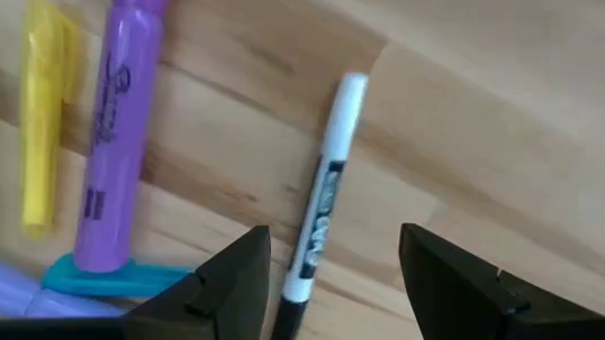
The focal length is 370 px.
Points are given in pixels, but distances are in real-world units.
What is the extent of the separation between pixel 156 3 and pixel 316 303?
133mm

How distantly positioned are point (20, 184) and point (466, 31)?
0.18m

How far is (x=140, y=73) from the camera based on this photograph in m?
0.12

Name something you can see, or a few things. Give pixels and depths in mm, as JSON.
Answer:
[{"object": "black cap", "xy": [286, 332], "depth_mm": 156}, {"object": "teal marker", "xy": [108, 276], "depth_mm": 145}]

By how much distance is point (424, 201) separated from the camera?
15.2 cm

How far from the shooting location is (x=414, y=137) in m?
0.14

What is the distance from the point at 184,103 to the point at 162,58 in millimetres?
18

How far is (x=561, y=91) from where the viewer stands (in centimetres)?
14.2

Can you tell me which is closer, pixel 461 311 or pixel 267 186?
pixel 461 311

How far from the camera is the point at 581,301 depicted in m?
0.17

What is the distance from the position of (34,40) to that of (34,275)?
3.79 inches

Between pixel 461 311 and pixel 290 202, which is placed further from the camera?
pixel 290 202

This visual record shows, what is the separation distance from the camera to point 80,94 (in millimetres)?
136

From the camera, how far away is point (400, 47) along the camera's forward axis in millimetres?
137

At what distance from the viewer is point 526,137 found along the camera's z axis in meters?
0.15

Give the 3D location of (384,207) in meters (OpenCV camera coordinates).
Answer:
(0.034, 0.016, 0.152)

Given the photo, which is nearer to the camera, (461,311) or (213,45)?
(461,311)

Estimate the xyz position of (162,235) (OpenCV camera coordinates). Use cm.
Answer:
(-5.8, 2.7, 15.2)
